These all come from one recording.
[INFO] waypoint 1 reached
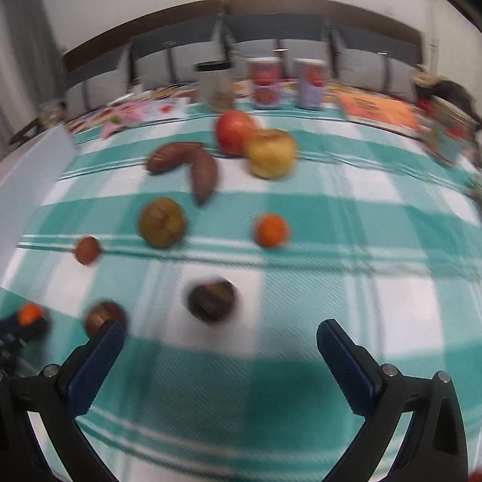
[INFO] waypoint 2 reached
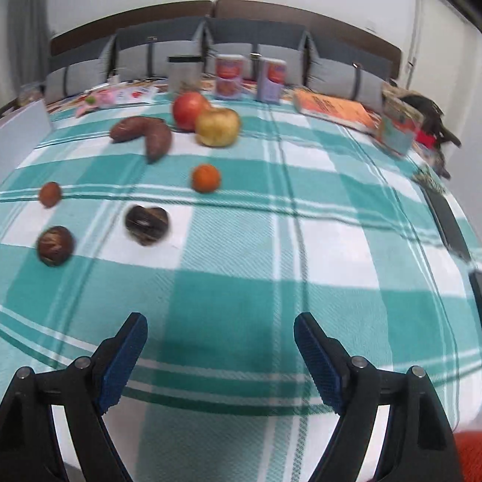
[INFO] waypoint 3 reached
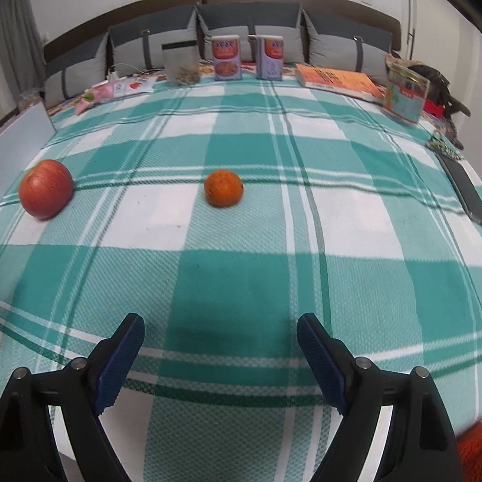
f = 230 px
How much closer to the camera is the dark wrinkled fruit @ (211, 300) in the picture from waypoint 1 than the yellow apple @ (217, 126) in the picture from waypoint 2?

10.9 centimeters

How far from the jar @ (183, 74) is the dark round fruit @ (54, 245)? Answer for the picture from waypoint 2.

47.9 centimeters

